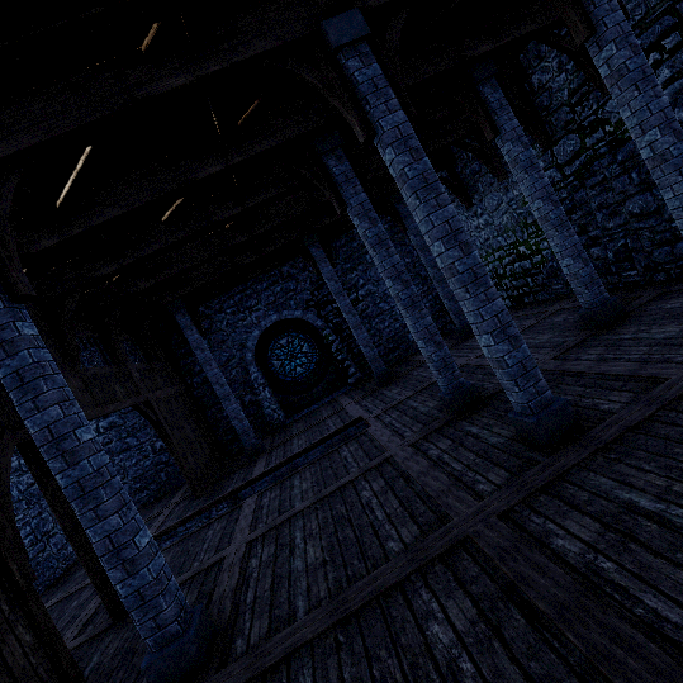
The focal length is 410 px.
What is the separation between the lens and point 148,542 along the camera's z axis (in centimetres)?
433

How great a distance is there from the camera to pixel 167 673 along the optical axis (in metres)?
4.06

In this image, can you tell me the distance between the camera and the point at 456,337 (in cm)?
1445

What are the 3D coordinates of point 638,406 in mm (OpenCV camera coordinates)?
(3259, 701, 4407)

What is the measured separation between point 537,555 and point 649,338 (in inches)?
177

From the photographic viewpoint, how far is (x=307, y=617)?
399 centimetres

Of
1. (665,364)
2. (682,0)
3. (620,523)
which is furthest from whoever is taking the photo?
(682,0)

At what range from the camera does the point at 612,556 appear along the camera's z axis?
114 inches

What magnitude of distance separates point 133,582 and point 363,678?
96.2 inches

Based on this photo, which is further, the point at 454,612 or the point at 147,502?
the point at 147,502

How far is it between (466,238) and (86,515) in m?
4.91

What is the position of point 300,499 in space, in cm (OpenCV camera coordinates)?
(-70, 276, 721)

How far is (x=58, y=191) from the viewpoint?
231 inches

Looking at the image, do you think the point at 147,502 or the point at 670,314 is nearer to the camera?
the point at 670,314

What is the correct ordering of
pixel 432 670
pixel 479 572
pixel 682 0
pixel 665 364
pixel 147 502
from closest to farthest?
1. pixel 432 670
2. pixel 479 572
3. pixel 665 364
4. pixel 682 0
5. pixel 147 502

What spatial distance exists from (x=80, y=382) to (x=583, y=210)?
11814 millimetres

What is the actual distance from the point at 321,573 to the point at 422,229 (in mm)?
4135

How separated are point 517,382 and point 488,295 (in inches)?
41.4

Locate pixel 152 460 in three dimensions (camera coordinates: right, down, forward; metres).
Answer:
(-6.79, 4.26, 14.93)

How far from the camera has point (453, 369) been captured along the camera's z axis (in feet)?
23.3

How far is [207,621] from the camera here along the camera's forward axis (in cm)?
449

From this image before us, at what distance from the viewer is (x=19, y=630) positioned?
444 cm

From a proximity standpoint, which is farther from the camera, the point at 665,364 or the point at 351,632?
the point at 665,364
